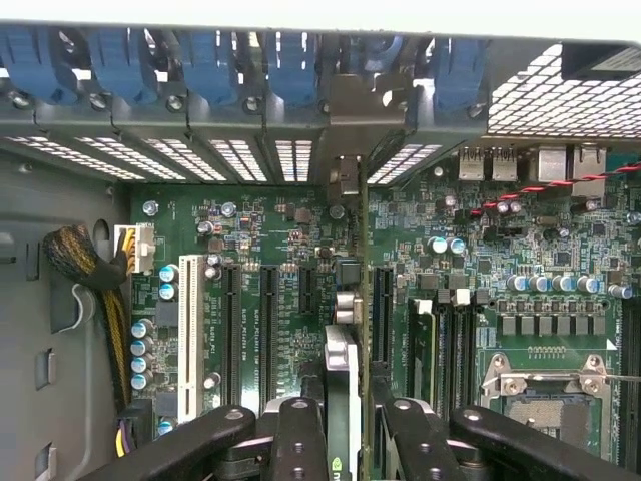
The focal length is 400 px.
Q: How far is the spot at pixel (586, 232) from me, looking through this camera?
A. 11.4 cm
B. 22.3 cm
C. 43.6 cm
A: B. 22.3 cm
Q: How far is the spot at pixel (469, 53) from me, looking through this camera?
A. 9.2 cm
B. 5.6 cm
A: A. 9.2 cm
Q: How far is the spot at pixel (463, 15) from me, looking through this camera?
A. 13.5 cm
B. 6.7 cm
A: B. 6.7 cm
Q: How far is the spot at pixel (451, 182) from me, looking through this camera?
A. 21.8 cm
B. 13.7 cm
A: A. 21.8 cm
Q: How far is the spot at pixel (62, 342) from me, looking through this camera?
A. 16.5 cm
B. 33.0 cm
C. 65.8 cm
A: A. 16.5 cm
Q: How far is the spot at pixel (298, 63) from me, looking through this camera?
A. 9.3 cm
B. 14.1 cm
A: A. 9.3 cm
